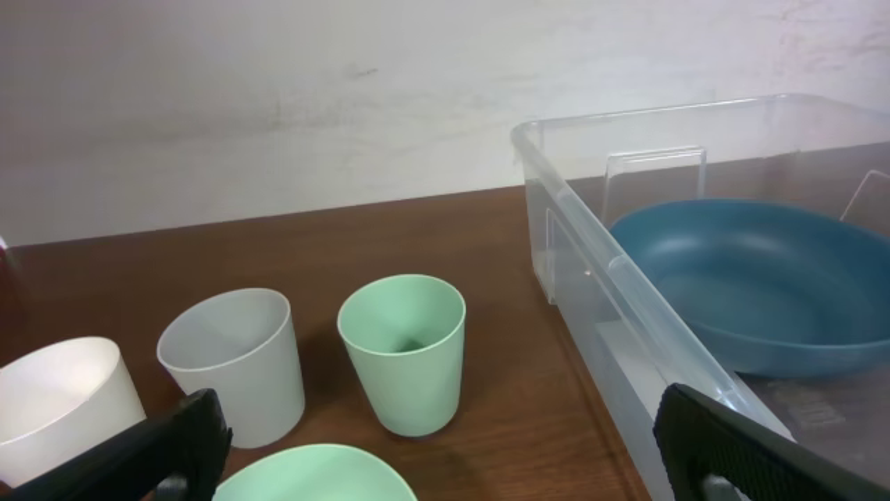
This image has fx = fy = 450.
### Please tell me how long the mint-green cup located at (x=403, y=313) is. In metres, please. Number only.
0.101

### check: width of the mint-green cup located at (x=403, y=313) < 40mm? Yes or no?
no

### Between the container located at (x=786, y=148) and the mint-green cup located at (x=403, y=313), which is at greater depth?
container

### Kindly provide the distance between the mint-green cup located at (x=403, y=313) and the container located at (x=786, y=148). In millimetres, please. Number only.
389

